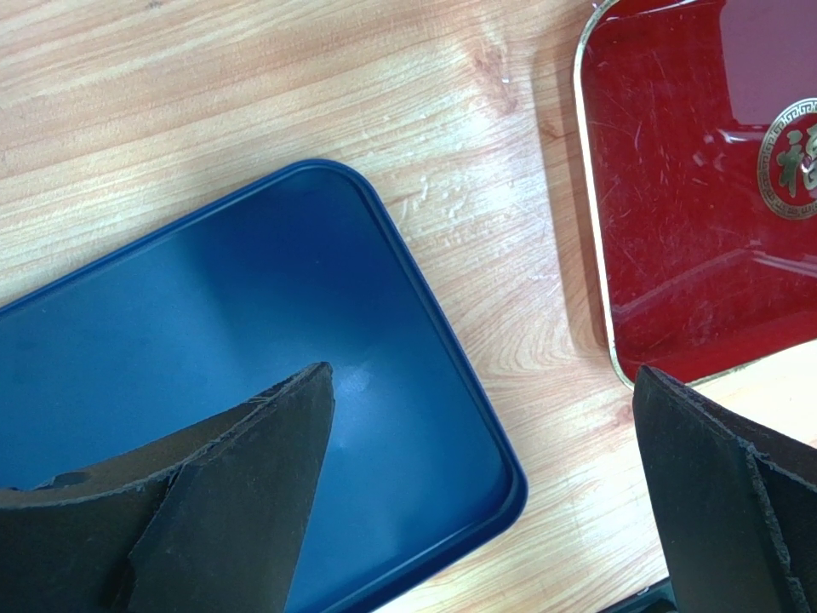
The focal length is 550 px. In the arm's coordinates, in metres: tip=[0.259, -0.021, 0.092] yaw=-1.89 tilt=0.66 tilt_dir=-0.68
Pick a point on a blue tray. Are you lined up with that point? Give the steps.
Blue tray: pixel (275, 286)
Going straight down, the gripper lands at: (430, 306)
Error right in the picture ≈ -0.060 m
Error up in the picture ≈ 0.012 m
Picture right, in the arm's axes = (cos(yaw), sin(yaw)) = (cos(-1.89), sin(-1.89)) = (-0.314, -0.949)
Picture up, in the arm's axes = (-sin(yaw), cos(yaw)) = (0.949, -0.314)
Move = error right * picture right + error up * picture up = -0.060 * (-0.314, -0.949) + 0.012 * (0.949, -0.314) = (0.030, 0.053) m
Goal = tip + move = (0.259, -0.021) + (0.030, 0.053) = (0.289, 0.032) m
Length of the move = sqrt(0.030^2 + 0.053^2) = 0.061 m
Lined up (within 0.02 m)? 0.061 >= 0.02, so no
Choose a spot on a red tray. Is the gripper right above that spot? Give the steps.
Red tray: pixel (801, 126)
Going straight down, the gripper lands at: (430, 306)
Error right in the picture ≈ 0.174 m
Error up in the picture ≈ 0.075 m
Picture right, in the arm's axes = (cos(yaw), sin(yaw)) = (cos(-1.89), sin(-1.89)) = (-0.314, -0.949)
Picture up, in the arm's axes = (-sin(yaw), cos(yaw)) = (0.949, -0.314)
Move = error right * picture right + error up * picture up = 0.174 * (-0.314, -0.949) + 0.075 * (0.949, -0.314) = (0.017, -0.189) m
Goal = tip + move = (0.259, -0.021) + (0.017, -0.189) = (0.276, -0.210) m
Length of the move = sqrt(0.017^2 + (-0.189)^2) = 0.190 m
Lined up (within 0.02 m)? 0.190 >= 0.02, so no
